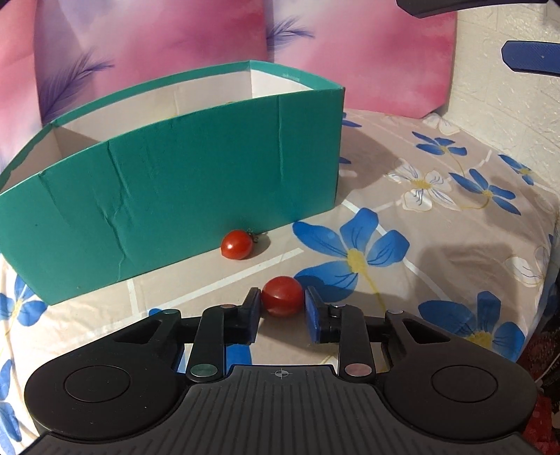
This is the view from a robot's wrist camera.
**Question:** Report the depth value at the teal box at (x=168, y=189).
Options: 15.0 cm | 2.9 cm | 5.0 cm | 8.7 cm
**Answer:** 15.0 cm

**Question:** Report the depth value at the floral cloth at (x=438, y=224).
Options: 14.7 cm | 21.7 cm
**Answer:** 21.7 cm

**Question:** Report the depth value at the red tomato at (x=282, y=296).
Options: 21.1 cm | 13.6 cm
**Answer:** 13.6 cm

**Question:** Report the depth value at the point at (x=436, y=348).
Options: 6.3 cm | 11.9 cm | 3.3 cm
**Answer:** 6.3 cm

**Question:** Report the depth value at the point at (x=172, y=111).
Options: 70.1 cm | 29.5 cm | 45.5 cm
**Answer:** 29.5 cm

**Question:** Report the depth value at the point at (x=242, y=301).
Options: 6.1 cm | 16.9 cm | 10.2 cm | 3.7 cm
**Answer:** 16.9 cm

